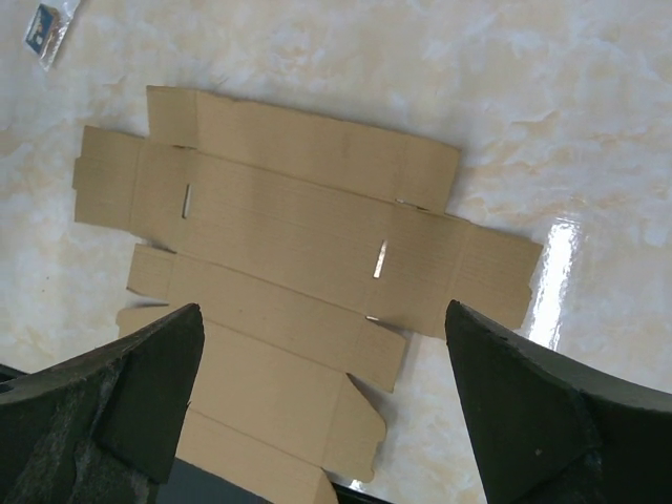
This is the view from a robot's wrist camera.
### What forward distance along the tool axis separates the fingertips from the cardboard at (379, 163)?
The cardboard at (379, 163): 0.160 metres.

### Robot, how far forward along the tool axis is the small plastic packet at (45, 34) from your fingertips?
Roughly 0.315 metres.

### Does the cardboard at (379, 163) lie on the left-hand or right-hand side of the gripper?
Looks like right.

